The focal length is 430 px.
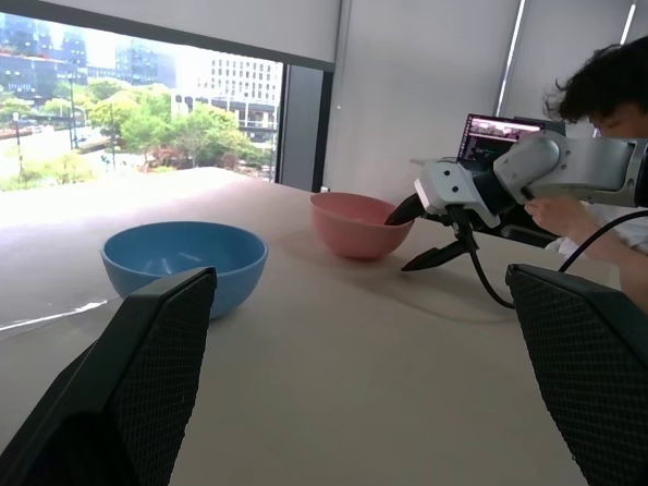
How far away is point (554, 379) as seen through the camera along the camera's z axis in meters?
0.082

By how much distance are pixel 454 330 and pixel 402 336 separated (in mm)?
51

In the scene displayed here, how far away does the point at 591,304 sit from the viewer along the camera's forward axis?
0.073 metres

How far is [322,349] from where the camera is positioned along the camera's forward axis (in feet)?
1.084

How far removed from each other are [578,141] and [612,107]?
48.0 centimetres

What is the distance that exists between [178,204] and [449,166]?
1.423 feet

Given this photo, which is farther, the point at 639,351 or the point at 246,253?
the point at 246,253

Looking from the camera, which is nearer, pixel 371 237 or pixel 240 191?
pixel 371 237

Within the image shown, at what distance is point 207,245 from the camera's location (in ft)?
1.373

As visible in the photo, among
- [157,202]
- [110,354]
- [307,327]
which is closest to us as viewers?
[110,354]

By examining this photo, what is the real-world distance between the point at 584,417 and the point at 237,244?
0.354m

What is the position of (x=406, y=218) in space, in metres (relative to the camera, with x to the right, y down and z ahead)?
(0.093, -0.028, 0.484)

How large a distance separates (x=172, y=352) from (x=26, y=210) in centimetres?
63.0

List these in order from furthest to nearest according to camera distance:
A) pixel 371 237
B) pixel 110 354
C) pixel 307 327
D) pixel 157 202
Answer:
1. pixel 157 202
2. pixel 371 237
3. pixel 307 327
4. pixel 110 354

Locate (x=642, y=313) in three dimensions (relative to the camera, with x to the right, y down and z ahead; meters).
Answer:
(0.053, 0.012, 0.070)

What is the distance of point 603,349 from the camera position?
6.9 centimetres

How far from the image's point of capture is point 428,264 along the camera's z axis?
1.530ft

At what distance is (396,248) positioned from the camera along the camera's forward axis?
55.8cm

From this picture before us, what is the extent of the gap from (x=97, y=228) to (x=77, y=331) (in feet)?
0.821

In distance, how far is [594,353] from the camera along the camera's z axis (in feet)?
0.233

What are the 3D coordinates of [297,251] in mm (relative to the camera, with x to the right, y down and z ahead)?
(-32, 10, 524)

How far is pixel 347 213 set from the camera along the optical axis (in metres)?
0.585

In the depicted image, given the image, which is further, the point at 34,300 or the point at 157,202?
the point at 157,202
